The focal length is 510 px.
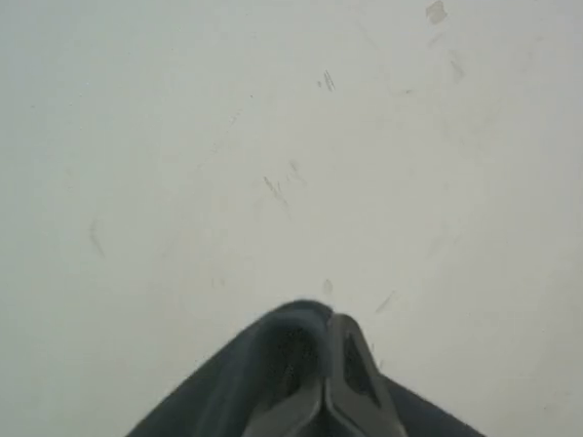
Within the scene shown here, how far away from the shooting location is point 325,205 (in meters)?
0.438

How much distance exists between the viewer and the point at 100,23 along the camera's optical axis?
0.371 m

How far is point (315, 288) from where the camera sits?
0.461 metres

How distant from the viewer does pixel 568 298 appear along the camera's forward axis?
1.699 ft

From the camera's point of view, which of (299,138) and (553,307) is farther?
(553,307)

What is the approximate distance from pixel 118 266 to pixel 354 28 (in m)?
0.266

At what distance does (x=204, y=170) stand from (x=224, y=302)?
117 mm

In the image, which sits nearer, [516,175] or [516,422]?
[516,175]

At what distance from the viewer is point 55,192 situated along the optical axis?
1.310 ft

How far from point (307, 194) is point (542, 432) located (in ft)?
1.415

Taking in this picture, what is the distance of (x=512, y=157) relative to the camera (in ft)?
1.503

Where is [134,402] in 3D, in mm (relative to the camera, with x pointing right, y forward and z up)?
(-143, 469, -170)

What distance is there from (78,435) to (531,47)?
533 millimetres

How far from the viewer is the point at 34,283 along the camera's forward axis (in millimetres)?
419

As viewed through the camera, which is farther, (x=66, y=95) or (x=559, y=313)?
(x=559, y=313)

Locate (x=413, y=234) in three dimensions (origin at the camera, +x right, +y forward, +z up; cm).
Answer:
(11.1, 46.0, -1.5)

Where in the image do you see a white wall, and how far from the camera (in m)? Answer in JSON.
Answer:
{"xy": [199, 107], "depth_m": 0.398}

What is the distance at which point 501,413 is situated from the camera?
21.82 inches
